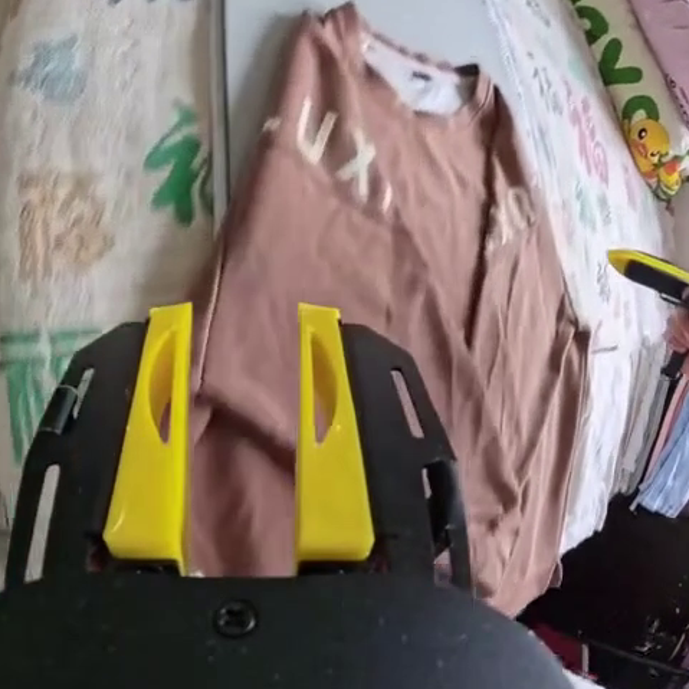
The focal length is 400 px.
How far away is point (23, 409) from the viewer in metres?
0.18

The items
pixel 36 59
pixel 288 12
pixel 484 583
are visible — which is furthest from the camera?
pixel 484 583

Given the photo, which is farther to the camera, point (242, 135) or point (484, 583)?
point (484, 583)

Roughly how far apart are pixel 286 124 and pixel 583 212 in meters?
0.56

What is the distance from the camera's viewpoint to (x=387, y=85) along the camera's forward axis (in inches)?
11.88

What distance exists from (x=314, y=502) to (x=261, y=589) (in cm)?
2.1

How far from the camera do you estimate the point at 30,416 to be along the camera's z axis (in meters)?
0.18

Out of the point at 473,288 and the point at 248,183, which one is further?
the point at 473,288

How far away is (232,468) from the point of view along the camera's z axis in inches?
9.44

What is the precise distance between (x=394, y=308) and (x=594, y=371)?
412 millimetres

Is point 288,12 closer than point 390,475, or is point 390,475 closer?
point 390,475

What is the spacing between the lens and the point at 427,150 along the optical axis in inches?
13.15

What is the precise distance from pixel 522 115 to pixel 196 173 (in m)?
0.46

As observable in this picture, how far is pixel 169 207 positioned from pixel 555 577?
2.267 feet

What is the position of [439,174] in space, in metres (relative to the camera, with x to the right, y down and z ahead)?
(0.091, -0.148, 0.343)

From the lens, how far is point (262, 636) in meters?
0.05

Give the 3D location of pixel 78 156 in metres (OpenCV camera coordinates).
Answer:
(-0.160, -0.116, 0.192)

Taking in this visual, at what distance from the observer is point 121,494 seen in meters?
0.06

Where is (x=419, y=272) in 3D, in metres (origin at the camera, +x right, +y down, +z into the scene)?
(0.060, -0.055, 0.315)

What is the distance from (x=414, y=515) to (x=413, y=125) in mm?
337

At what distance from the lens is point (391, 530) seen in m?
0.07

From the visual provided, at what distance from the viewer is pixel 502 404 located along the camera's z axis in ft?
1.31

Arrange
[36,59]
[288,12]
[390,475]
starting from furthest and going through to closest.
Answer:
1. [288,12]
2. [36,59]
3. [390,475]
